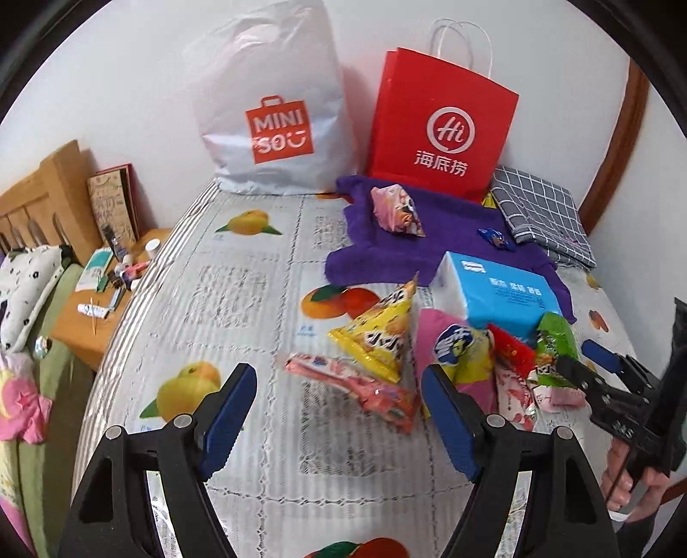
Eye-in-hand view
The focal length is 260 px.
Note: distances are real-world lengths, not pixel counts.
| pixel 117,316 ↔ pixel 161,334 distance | 35 centimetres. |
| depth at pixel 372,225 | 33 centimetres. |
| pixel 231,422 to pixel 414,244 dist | 32 centimetres. |
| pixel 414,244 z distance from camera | 35 centimetres. |
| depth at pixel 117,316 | 40 centimetres. |
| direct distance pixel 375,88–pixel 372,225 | 30 centimetres. |
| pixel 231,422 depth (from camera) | 8 centimetres. |
